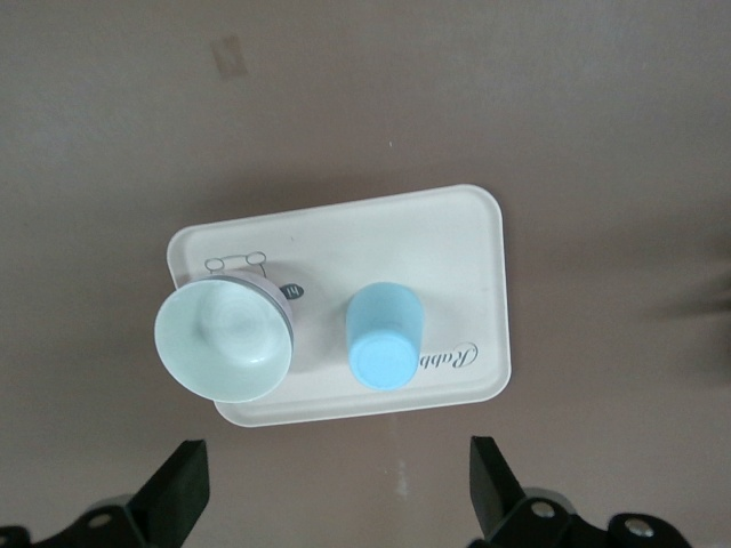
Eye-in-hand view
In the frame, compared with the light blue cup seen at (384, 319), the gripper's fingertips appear lower.
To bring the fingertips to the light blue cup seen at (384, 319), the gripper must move 2.2 cm to the right, 1.3 cm up and 19.7 cm forward.
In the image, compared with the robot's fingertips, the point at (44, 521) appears lower.
